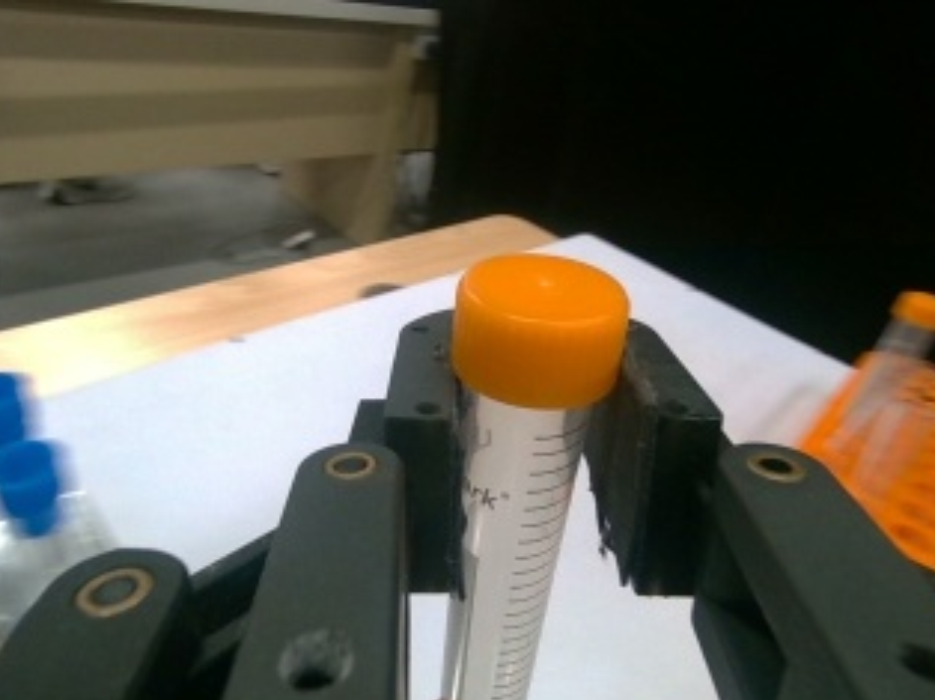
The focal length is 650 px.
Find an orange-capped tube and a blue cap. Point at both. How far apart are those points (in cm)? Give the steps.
Orange-capped tube: pixel (540, 305), depth ≈ 8.4 cm
Blue cap: pixel (22, 472), depth ≈ 14.5 cm
Offset in the image plane ≈ 11.4 cm
Depth offset = 14.5 − 8.4 = 6.1 cm
Distance = √(offset in the image plane² + depth offset²) = √(11.4² + 6.1²) = 12.9 cm
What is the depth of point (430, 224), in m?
1.611
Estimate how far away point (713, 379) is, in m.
0.473
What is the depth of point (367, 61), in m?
1.677
